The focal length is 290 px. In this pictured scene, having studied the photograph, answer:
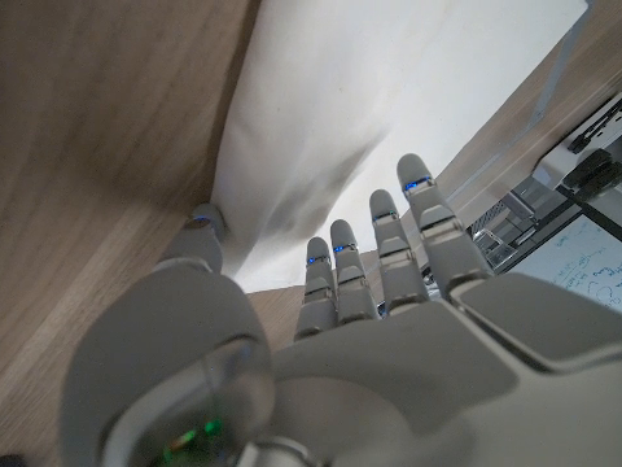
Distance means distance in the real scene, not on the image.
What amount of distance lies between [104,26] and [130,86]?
16 millimetres

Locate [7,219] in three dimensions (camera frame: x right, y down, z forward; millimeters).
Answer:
(-110, -5, 92)

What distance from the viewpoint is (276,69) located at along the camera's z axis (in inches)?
4.25

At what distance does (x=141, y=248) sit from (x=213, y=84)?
0.084 m

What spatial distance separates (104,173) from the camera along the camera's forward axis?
104 mm

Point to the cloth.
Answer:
[381,90]

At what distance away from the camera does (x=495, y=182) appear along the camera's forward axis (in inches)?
20.21

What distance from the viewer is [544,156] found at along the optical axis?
59.0 centimetres

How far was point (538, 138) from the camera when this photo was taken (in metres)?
0.475

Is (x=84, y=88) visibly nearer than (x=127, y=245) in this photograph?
Yes

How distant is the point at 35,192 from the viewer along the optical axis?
93 mm

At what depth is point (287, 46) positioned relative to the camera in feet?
0.343

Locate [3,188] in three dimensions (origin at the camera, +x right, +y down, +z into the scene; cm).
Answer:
(-10.4, -1.4, 8.6)

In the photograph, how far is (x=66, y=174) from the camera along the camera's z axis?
9.6 centimetres

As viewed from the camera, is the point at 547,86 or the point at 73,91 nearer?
the point at 73,91

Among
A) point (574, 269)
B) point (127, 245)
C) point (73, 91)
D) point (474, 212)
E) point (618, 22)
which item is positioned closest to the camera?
point (73, 91)

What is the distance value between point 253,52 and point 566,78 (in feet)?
1.304

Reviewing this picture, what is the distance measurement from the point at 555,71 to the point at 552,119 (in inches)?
6.18
